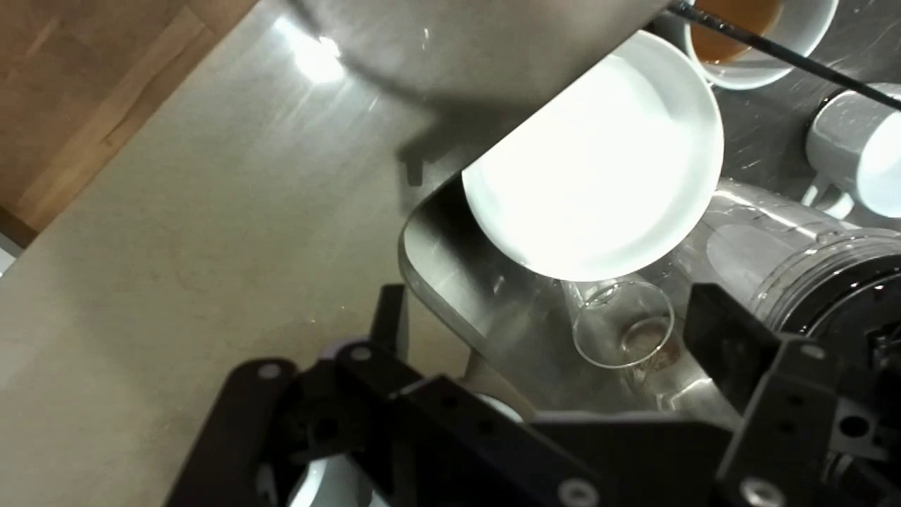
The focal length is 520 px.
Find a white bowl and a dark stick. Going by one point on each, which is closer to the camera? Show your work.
White bowl: pixel (589, 187), depth ≈ 35.2 cm
Dark stick: pixel (821, 69), depth ≈ 30.9 cm
Comparison: 30.9 < 35.2
Closer: dark stick
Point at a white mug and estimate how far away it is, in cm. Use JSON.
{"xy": [799, 27], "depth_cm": 32.0}
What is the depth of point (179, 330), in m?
0.24
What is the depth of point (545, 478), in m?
0.07
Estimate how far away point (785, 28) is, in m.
0.33
